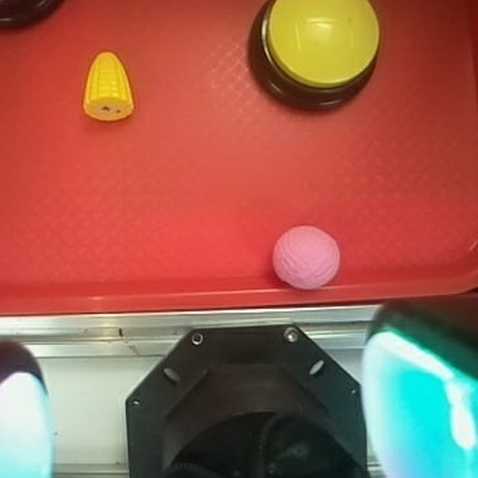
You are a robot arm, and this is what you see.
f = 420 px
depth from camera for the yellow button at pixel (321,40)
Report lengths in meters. 0.25 m
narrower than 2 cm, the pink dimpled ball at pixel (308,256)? nope
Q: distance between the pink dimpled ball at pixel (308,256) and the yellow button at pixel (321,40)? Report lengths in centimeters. 13 cm
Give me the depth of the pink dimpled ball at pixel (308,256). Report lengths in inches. 10 in
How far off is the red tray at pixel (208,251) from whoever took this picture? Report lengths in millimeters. 280 mm
